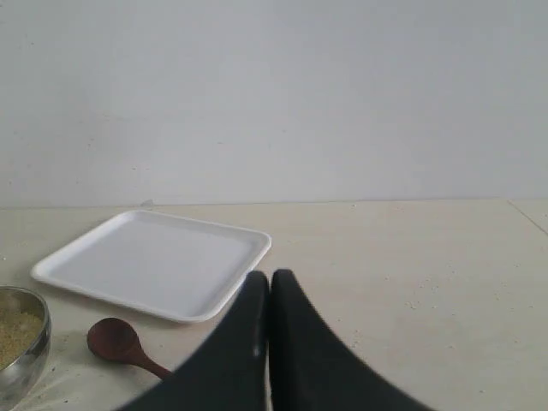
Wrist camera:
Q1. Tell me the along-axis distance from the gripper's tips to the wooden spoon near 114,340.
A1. about 22.9cm

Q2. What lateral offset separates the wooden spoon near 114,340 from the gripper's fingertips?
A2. left: 14.7cm

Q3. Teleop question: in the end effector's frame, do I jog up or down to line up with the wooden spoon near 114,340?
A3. down

